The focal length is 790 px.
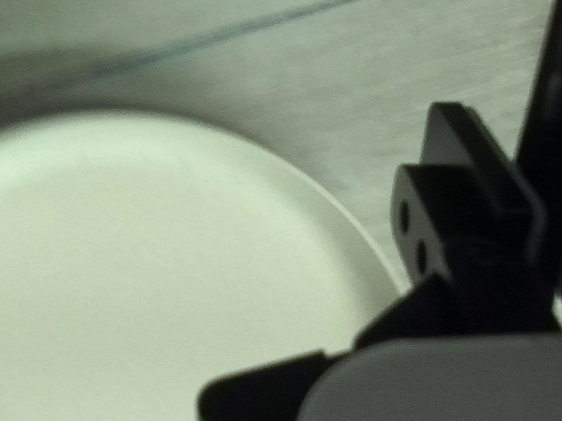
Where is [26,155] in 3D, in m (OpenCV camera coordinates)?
(-0.103, -0.022, 0.311)

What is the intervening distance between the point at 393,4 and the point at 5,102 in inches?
6.91

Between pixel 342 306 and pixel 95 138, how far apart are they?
0.403 ft

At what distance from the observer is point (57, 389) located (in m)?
0.322

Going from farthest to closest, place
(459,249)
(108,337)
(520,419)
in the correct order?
(108,337) > (459,249) > (520,419)

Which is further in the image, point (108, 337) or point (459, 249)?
point (108, 337)

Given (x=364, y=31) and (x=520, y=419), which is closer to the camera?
(x=520, y=419)

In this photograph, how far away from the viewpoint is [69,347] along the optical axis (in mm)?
324

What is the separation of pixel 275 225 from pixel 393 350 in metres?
0.248

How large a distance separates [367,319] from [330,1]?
13.8cm

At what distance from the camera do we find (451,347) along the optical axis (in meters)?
0.084

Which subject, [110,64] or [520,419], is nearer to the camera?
[520,419]

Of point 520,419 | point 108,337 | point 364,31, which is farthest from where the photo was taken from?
point 364,31

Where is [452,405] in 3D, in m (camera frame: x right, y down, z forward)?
(0.016, 0.018, 0.077)

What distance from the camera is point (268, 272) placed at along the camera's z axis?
1.090 ft

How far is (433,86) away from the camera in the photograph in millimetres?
348

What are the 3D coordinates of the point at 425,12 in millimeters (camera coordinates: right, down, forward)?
(63, -87, 351)

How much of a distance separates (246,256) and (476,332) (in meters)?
0.231

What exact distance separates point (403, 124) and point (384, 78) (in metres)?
0.021

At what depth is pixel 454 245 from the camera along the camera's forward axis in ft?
0.398

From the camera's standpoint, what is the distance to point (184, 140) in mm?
320

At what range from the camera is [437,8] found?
1.152 feet

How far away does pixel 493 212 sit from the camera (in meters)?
0.125
